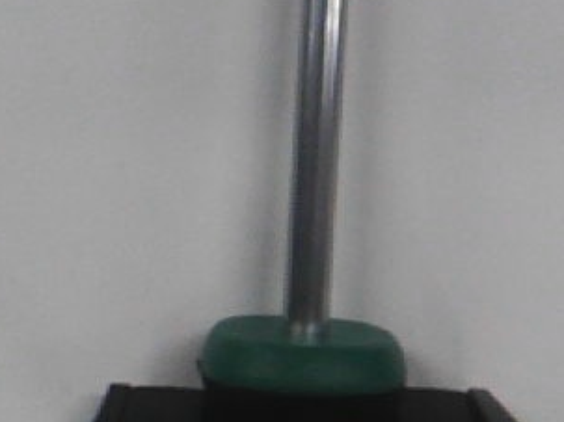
Prompt: Estimate how far from the lens the spot at pixel (285, 132) is. [centimeters]
Response: The scene depth at the spot at pixel (285, 132) is 12.1 cm.

Prompt: How far does the camera sit from the spot at pixel (499, 313)? [centimeters]
Response: In this image, the depth of the spot at pixel (499, 313) is roughly 13.2 cm.

Prompt: How far is the spot at pixel (248, 136) located from the spot at pixel (406, 274)? [centimeters]
Response: The spot at pixel (248, 136) and the spot at pixel (406, 274) sit about 3.0 cm from each other.

